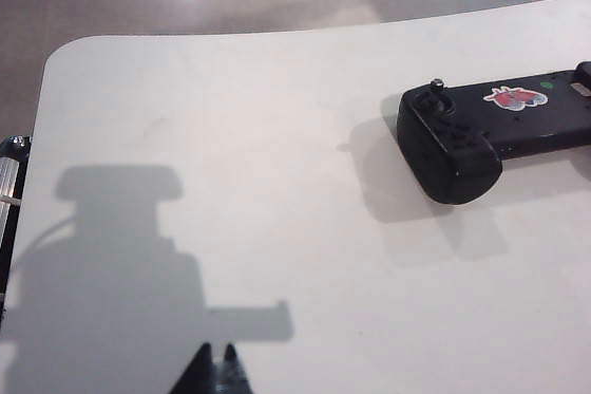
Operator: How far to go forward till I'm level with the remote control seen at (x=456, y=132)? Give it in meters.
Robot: 0.255
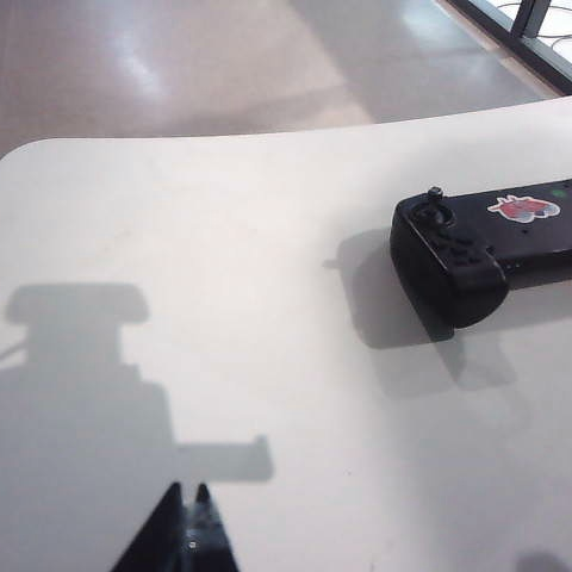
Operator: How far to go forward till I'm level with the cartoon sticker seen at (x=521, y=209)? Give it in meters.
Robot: 0.317
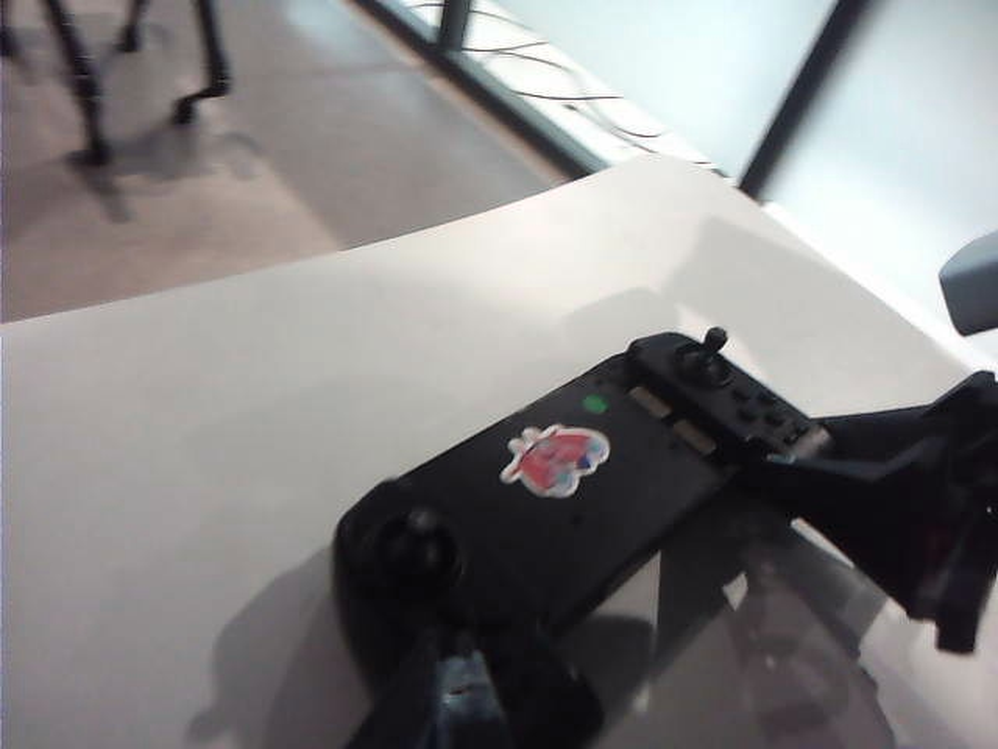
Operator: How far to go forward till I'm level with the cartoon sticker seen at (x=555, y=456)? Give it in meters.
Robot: 0.177
